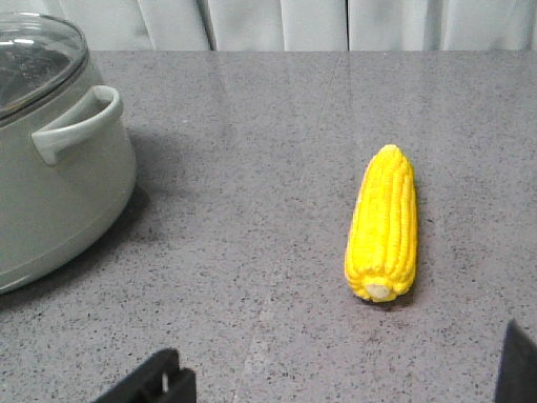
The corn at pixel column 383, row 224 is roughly 5.1 centimeters across.
